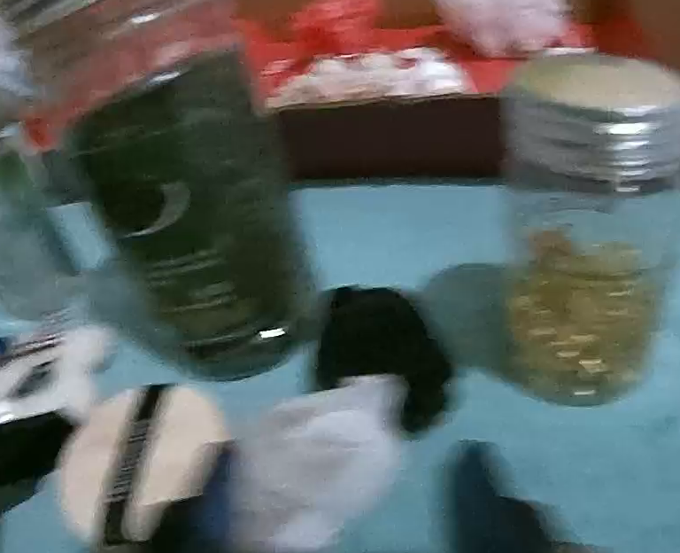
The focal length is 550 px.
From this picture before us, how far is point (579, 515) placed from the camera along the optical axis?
0.106 metres

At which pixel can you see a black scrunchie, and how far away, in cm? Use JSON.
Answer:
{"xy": [390, 341], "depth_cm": 12.7}

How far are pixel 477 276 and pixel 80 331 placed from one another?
0.475 ft

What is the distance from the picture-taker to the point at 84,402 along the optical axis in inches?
6.32

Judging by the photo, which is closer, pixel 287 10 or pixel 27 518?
pixel 27 518

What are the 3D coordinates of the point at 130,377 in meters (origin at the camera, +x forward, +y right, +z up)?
(0.175, -0.072, -0.034)

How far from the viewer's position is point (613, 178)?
0.092 metres

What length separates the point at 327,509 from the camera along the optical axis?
0.106m

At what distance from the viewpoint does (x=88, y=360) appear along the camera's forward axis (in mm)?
173

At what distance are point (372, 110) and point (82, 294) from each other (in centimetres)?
14.7

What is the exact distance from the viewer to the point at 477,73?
1.035 feet

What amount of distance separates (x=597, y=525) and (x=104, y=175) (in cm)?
14.1

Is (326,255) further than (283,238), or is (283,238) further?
(326,255)

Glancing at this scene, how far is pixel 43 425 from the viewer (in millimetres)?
146

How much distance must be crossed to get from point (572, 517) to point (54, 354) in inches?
6.83

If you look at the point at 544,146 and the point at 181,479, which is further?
the point at 181,479

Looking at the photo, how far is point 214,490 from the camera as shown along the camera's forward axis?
0.319 ft

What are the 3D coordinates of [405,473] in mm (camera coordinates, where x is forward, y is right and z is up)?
(126, 16, -48)
